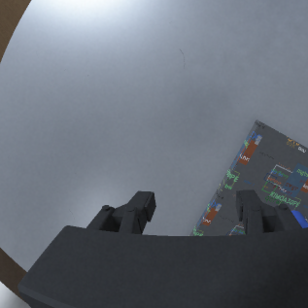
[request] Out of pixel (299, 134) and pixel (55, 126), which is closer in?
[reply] pixel (299, 134)
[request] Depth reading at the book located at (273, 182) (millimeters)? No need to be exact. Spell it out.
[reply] two hundred five millimetres
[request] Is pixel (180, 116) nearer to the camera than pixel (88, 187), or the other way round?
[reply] pixel (180, 116)
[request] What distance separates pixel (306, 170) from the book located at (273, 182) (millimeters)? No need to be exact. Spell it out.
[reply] forty-three millimetres
